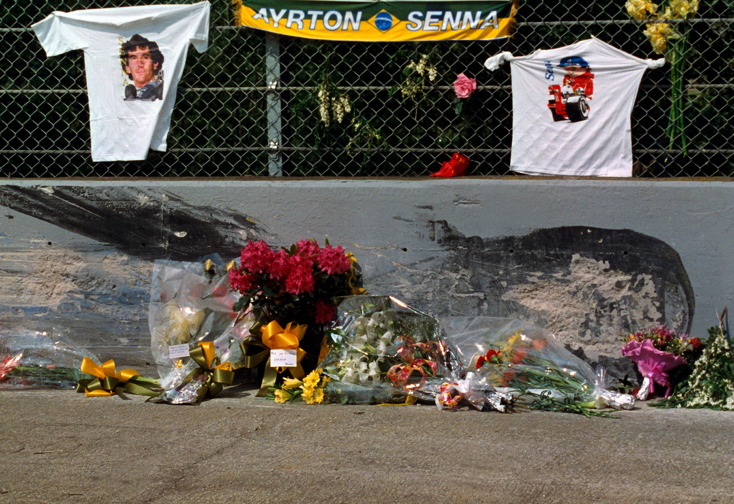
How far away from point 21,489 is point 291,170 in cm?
427

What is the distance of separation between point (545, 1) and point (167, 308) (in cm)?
295

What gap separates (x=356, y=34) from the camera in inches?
427

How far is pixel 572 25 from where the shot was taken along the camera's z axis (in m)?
10.5

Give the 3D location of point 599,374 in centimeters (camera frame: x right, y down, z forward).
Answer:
(136, 72, 1018)

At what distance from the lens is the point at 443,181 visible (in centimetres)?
1044

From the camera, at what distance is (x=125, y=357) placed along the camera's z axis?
1109cm

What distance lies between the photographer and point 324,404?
9921mm

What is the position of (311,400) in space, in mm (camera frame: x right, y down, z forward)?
(-316, 843, 9915)

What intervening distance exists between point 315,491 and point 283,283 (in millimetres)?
2983

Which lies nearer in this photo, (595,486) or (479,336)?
(595,486)

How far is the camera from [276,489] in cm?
729

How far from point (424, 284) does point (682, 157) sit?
1725 millimetres

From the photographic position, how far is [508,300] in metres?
10.4

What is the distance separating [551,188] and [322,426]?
2185 mm

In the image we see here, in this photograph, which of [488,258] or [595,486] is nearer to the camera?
[595,486]

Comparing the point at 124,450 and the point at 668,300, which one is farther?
the point at 668,300

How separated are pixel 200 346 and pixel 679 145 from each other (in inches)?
122

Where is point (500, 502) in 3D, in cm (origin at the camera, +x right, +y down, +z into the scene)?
(53, 100, 693)

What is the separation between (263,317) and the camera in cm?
1039

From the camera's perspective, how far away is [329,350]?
10.1 metres
